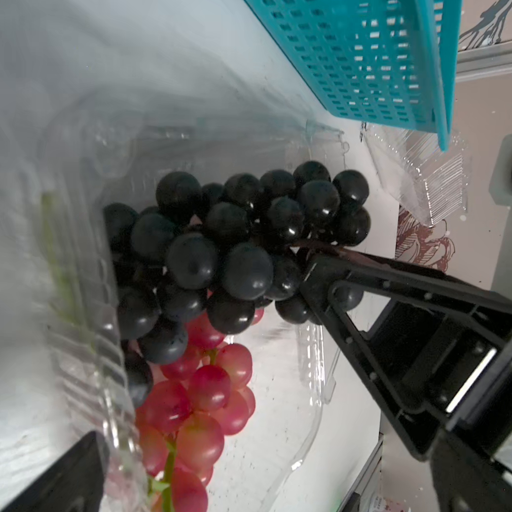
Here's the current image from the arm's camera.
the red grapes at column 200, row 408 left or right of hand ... Left.
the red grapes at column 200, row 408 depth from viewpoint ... 6 inches.
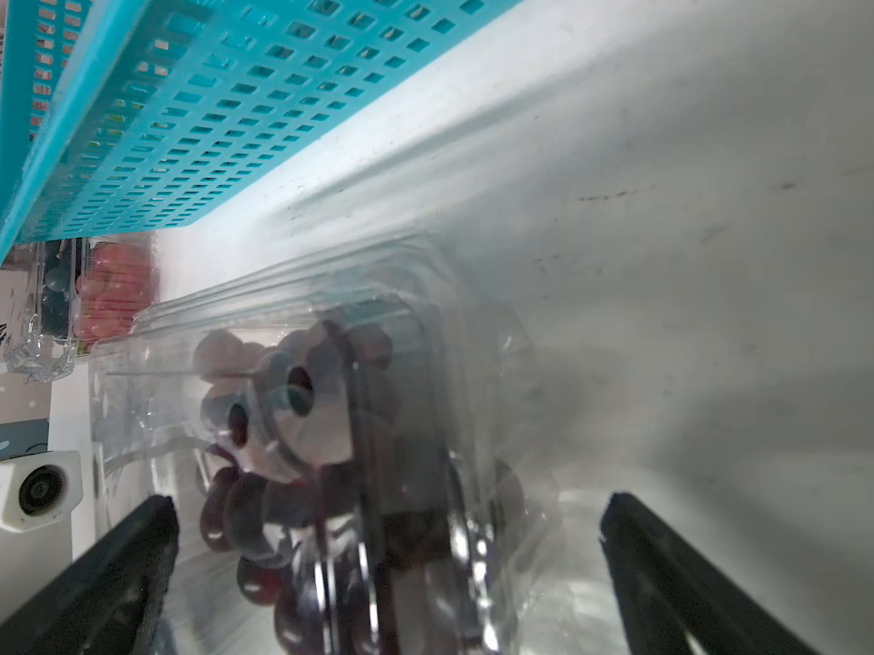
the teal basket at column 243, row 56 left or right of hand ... Left.
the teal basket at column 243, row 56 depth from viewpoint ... 5 inches.
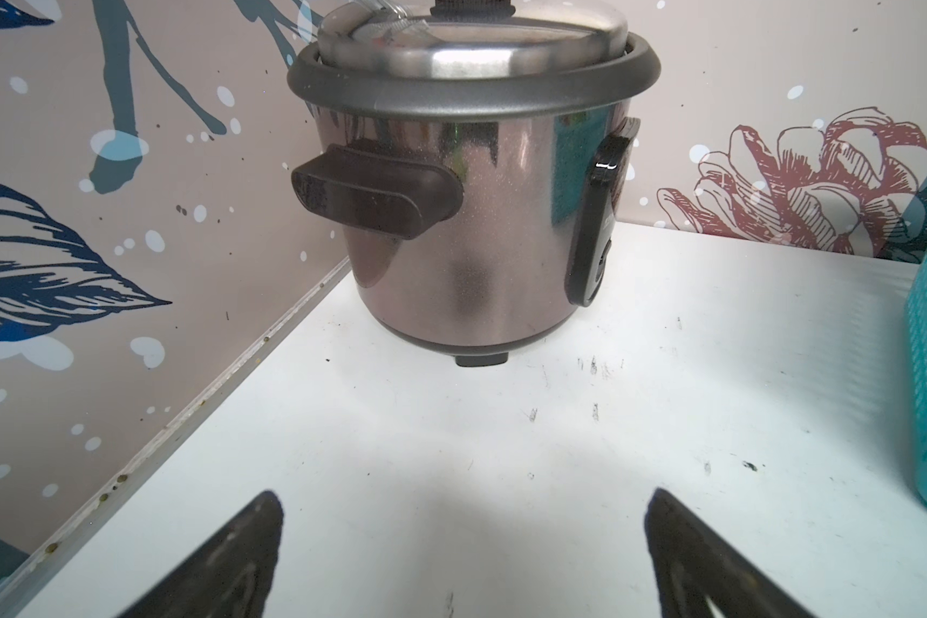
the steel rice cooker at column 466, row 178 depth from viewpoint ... 7 inches.
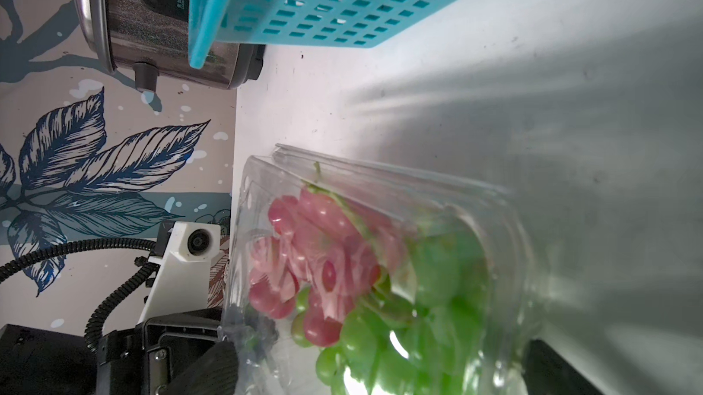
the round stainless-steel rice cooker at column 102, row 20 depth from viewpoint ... 12 inches.
